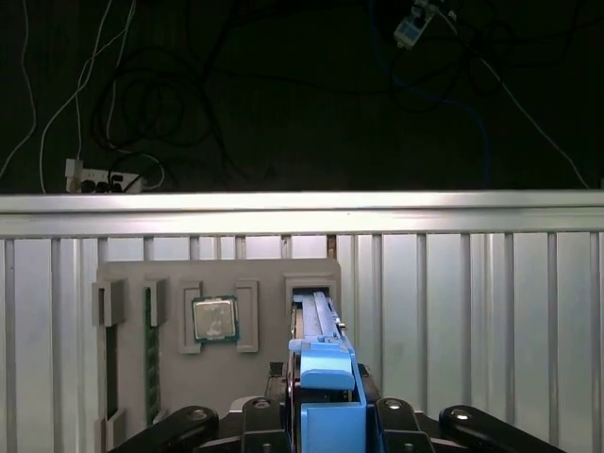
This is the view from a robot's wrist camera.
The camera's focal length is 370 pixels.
Input: the processor chip at pixel (x=214, y=317) how wide
In inches, please. Answer in JSON.
Output: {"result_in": 1.4}
Input: Quick check: how far is the grey fixture block at pixel (x=170, y=373) from the power strip at pixel (x=100, y=179)? In inches, please. Answer in JSON.
Output: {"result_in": 38.9}
Input: Depth-wise, the power strip at pixel (x=100, y=179) or the ribbed aluminium table at pixel (x=472, y=311): which comes first? Answer in JSON.
Output: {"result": "ribbed aluminium table"}
